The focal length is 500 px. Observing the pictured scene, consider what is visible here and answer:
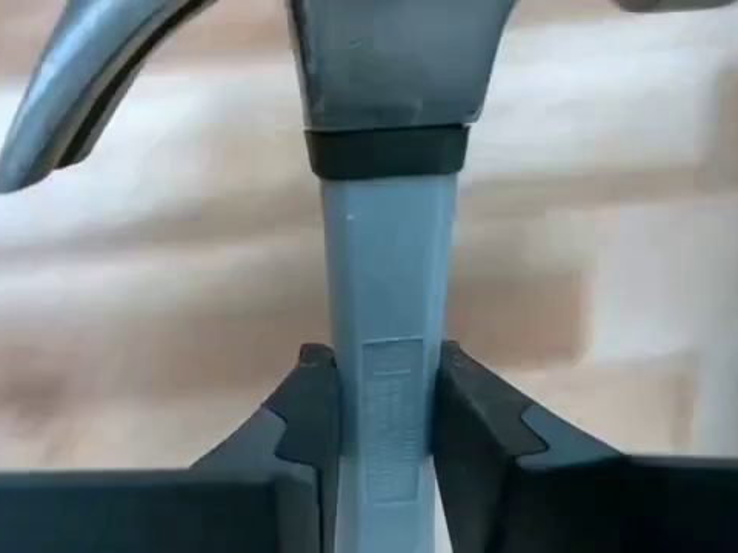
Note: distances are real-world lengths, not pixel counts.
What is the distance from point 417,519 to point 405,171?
66 millimetres

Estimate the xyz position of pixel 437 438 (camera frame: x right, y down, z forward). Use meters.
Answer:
(0.012, 0.030, 0.093)

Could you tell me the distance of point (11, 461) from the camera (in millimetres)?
136

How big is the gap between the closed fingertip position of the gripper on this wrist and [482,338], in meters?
0.038

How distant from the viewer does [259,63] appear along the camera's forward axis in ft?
0.375

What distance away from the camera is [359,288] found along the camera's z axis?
76 millimetres

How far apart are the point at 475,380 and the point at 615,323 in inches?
2.83

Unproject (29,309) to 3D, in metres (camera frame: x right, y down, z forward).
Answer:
(-0.090, 0.009, 0.125)

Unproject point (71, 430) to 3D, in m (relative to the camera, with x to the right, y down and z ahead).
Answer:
(-0.085, 0.044, 0.134)

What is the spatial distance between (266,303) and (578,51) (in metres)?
0.097

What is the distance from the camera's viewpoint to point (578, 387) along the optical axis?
0.467 feet

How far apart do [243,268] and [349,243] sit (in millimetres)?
61

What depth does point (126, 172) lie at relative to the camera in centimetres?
11.8

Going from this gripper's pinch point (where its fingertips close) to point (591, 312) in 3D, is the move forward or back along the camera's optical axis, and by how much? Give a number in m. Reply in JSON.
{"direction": "forward", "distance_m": 0.027}

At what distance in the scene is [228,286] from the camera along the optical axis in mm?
127

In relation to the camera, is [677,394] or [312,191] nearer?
[312,191]

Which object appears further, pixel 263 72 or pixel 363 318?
pixel 263 72

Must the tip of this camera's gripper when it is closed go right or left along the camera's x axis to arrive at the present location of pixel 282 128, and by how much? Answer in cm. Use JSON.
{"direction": "left", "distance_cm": 2.4}

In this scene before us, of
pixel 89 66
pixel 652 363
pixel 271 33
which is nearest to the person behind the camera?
pixel 89 66

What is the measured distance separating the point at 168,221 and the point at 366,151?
0.248 feet

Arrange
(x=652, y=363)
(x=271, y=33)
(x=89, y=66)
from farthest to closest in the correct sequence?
(x=652, y=363)
(x=271, y=33)
(x=89, y=66)

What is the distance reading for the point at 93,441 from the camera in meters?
0.136

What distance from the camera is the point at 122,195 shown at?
0.119m

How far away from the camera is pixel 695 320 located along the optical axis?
14.0cm

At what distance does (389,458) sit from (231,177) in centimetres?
7.5

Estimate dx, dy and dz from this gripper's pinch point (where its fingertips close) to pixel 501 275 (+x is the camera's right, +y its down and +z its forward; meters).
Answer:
(0.032, -0.019, 0.022)

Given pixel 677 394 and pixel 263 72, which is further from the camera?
pixel 677 394
